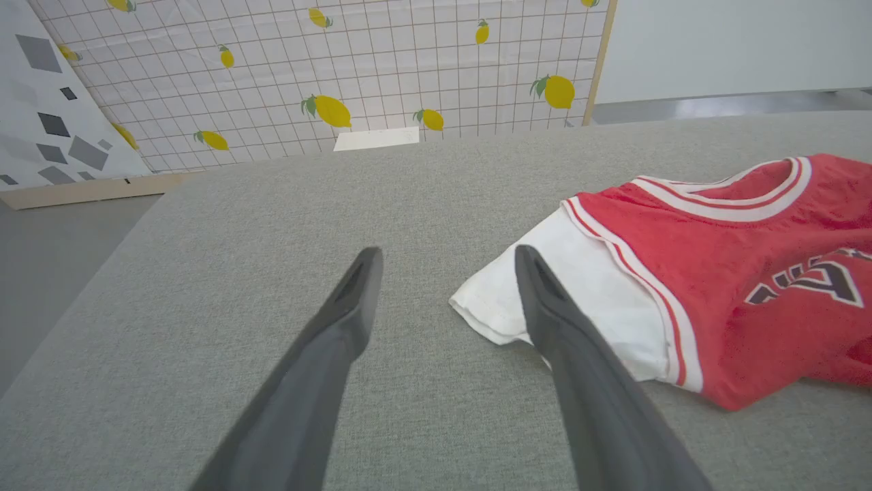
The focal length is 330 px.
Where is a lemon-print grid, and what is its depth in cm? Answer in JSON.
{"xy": [340, 68], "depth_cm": 79.1}
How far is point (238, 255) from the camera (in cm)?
28.0
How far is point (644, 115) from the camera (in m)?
1.129
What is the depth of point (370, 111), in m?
0.867
